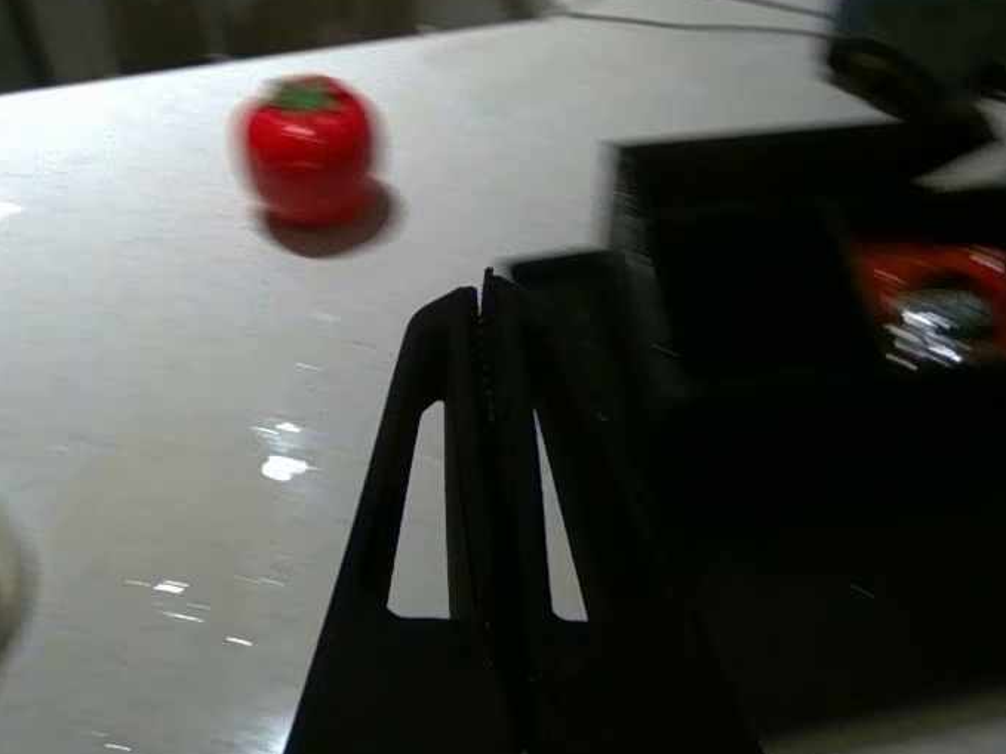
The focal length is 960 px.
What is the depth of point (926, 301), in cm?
38.4
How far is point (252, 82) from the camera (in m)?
0.63
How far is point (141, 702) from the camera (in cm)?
34.7
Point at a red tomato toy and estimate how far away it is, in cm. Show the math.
Location: (304, 125)
Edges: (308, 76), (308, 224)
Apparent size = 224 − 76 = 148 px
Physical size ≈ 7.6 cm
Distance = focal length × physical size ÷ apparent size = 960 × 7.6 ÷ 148 = 49.3 cm
